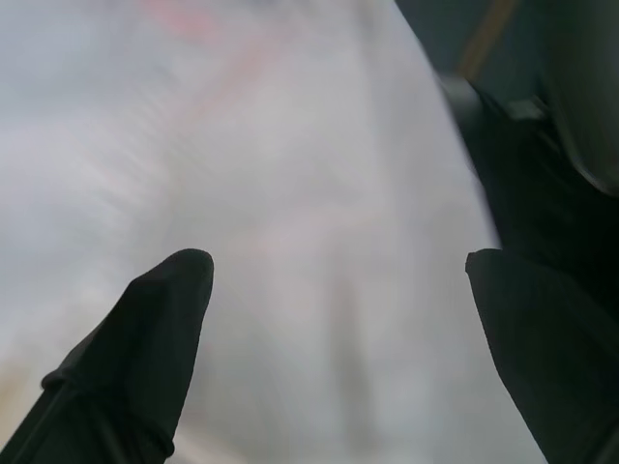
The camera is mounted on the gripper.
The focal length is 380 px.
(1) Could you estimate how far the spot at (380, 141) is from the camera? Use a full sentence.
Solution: Along the camera's viewing axis, the spot at (380, 141) is 26.4 centimeters out.
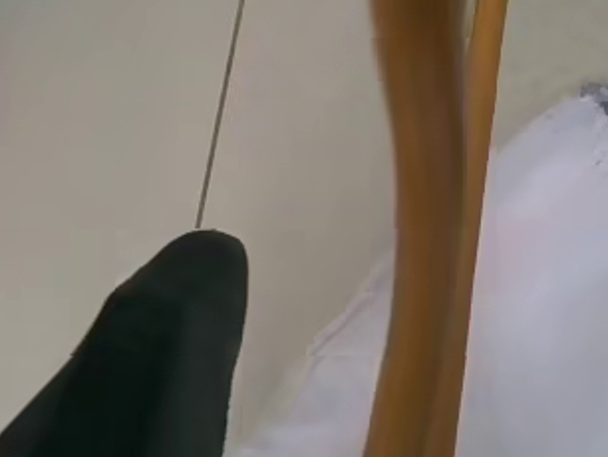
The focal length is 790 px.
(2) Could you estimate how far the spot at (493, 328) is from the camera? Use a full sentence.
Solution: Along the camera's viewing axis, the spot at (493, 328) is 22.6 centimeters out.
